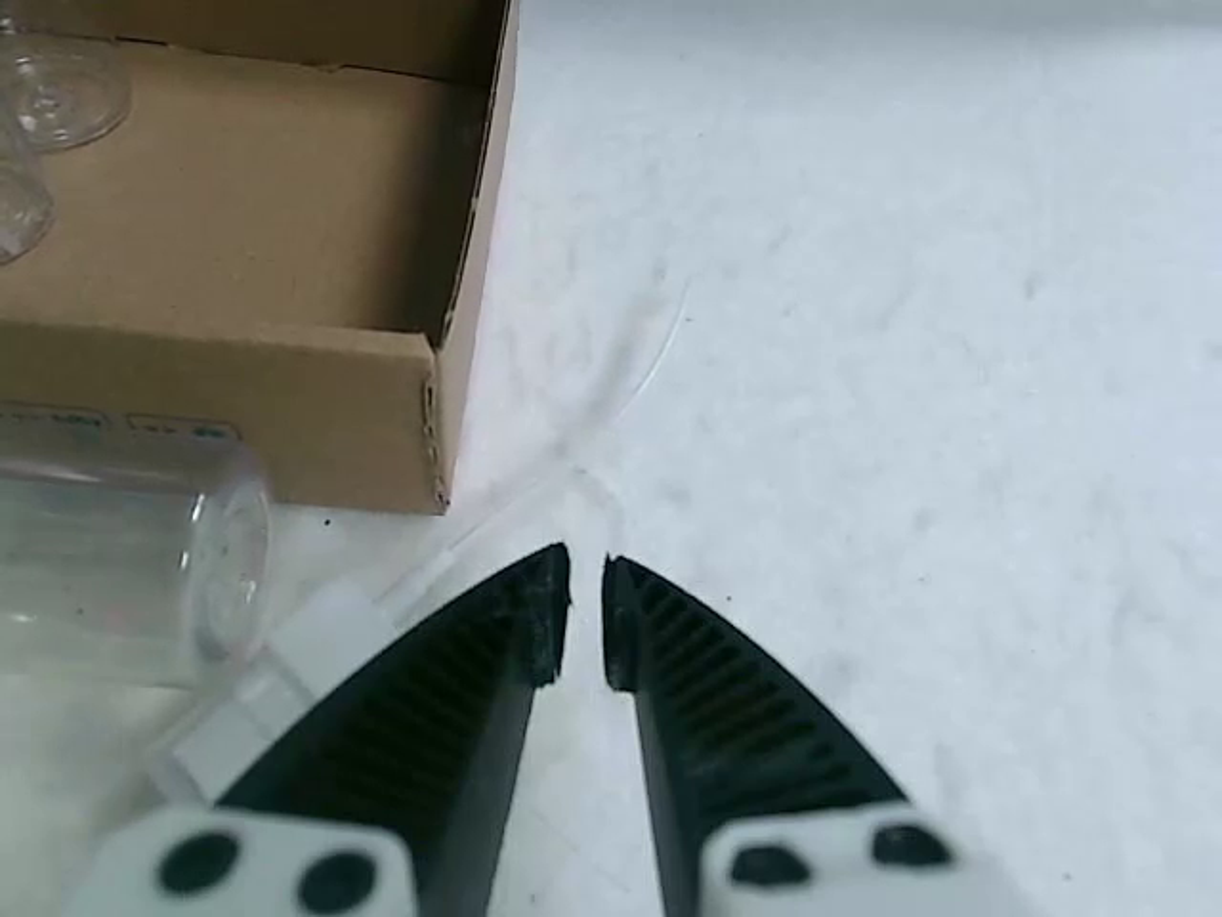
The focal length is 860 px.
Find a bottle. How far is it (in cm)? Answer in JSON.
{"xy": [113, 574], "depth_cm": 13.5}
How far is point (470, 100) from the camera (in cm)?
25.4
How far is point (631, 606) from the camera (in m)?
0.122
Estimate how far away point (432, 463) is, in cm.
16.0
